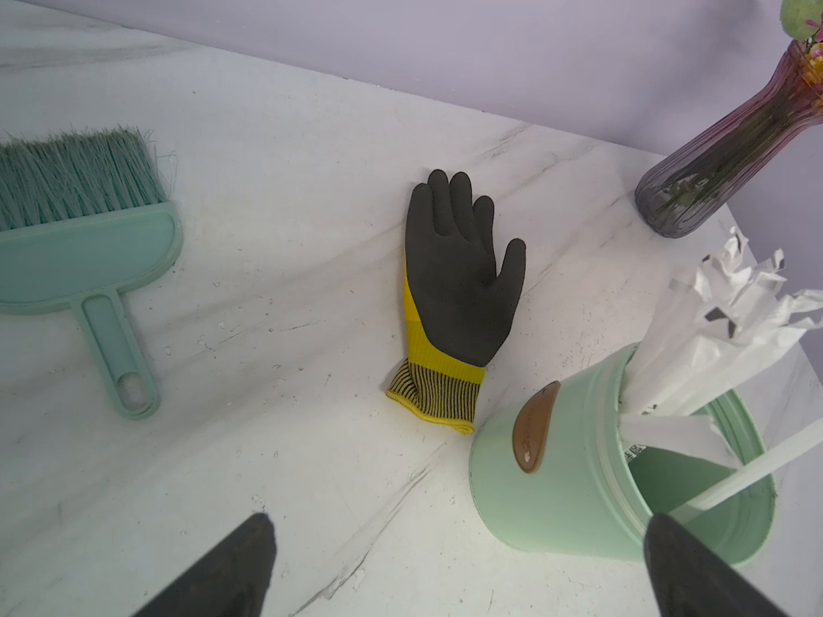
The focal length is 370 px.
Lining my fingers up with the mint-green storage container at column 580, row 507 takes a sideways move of 59 mm right.
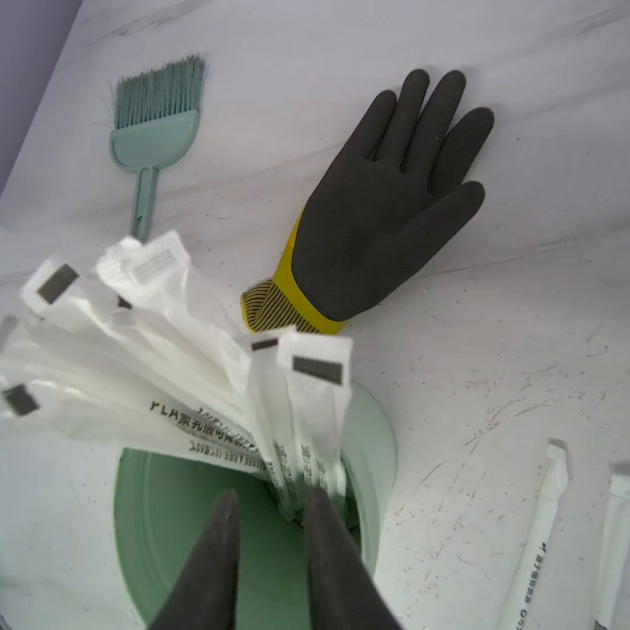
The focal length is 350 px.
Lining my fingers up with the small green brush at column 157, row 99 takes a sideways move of 128 mm left.
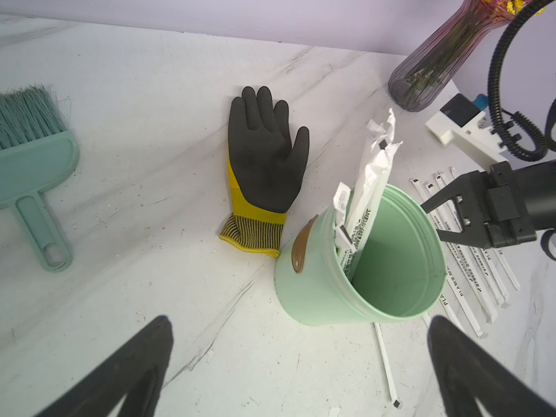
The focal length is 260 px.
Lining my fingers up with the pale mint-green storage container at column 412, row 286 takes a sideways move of 96 mm right.
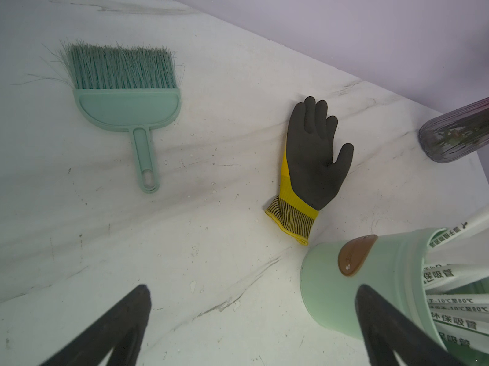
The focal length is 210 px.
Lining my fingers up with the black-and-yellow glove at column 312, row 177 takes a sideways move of 87 mm right.
